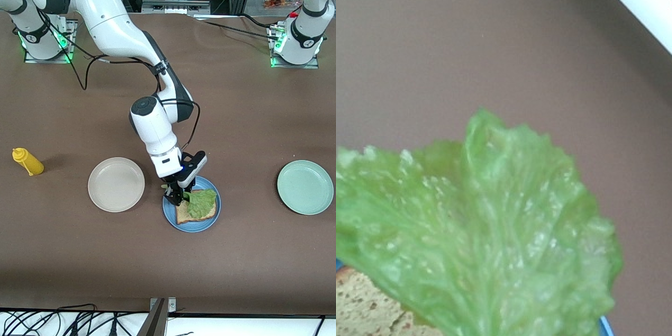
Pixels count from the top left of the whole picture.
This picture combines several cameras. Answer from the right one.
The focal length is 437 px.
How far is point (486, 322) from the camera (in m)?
0.123
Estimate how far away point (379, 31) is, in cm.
35.5
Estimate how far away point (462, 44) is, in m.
0.372
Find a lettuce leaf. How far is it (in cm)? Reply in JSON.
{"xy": [473, 275], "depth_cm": 12.7}
